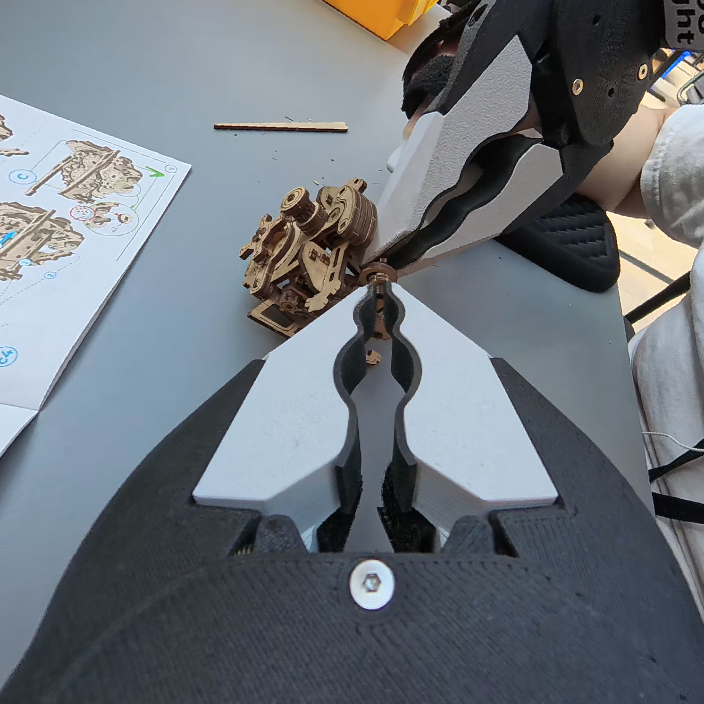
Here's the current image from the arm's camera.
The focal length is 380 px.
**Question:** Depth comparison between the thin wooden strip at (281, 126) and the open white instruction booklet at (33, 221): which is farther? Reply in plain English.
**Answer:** The thin wooden strip is farther.

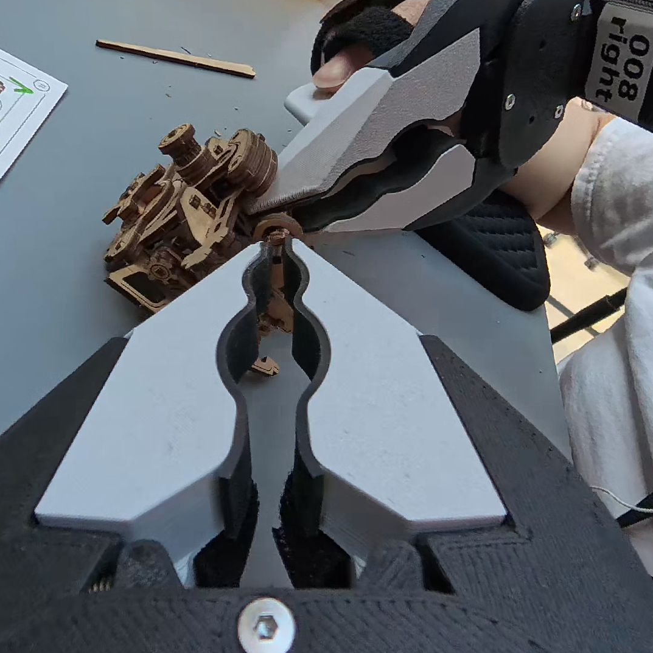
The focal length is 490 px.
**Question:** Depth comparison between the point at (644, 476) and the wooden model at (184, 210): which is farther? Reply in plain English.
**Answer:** The point at (644, 476) is farther.

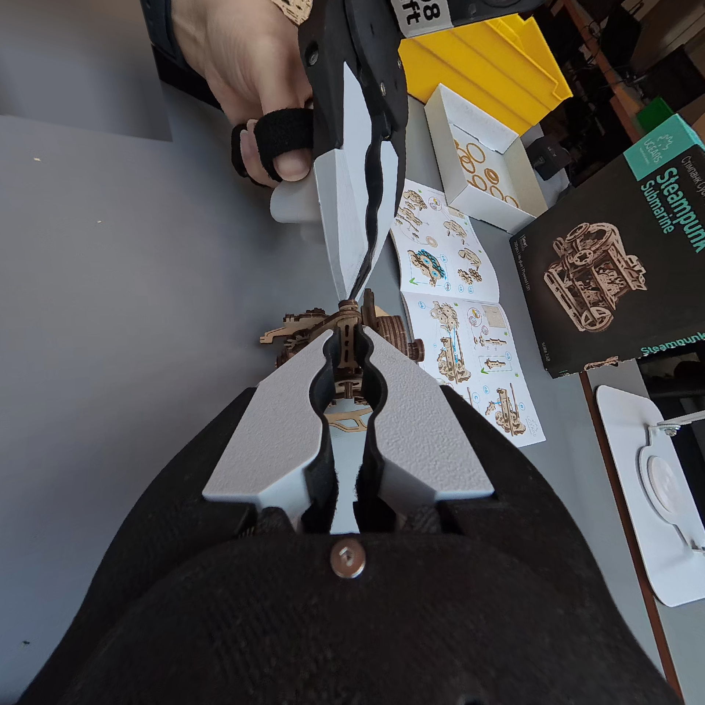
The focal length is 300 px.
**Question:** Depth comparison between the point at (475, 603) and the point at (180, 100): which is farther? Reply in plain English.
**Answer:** The point at (180, 100) is farther.

